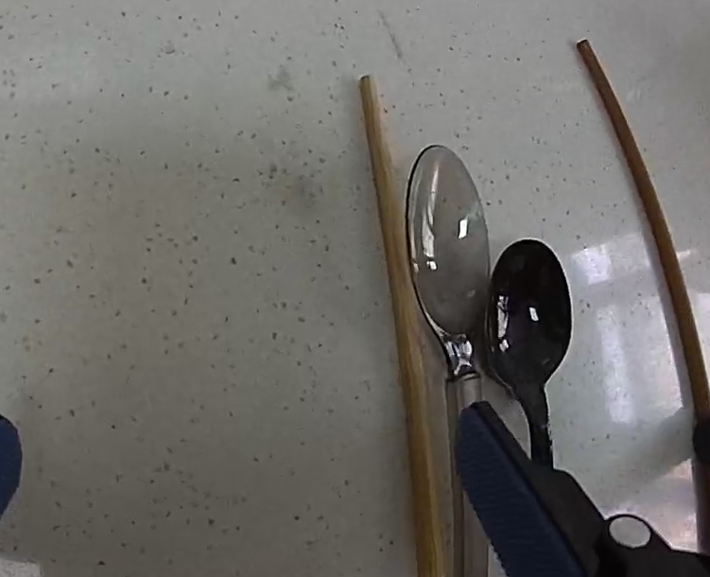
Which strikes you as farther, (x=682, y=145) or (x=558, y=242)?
(x=682, y=145)

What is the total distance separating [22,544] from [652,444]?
20.0 centimetres

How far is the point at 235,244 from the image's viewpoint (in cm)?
14.2

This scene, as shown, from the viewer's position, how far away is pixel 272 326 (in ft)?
0.467

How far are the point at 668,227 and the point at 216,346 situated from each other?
179 millimetres

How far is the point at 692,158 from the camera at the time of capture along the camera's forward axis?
0.224 meters

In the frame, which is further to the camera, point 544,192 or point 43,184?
point 544,192

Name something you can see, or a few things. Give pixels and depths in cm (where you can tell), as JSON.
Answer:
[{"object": "clear spoon", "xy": [448, 243]}, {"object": "black spoon", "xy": [528, 305], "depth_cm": 15.4}, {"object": "pale chopstick", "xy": [404, 345], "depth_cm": 15.2}]

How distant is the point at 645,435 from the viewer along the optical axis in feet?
0.608

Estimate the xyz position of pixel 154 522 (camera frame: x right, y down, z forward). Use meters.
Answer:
(-0.045, 0.056, 0.124)

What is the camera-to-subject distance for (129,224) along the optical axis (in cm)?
13.3

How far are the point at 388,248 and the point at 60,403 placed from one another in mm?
92

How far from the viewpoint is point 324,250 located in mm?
151

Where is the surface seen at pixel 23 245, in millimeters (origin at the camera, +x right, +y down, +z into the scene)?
(-78, -10, 122)

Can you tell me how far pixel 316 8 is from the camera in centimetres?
16.4

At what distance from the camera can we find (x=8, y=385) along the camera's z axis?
4.56 inches

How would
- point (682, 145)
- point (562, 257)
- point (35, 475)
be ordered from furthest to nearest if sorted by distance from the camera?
point (682, 145)
point (562, 257)
point (35, 475)

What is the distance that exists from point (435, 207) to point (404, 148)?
0.026 meters
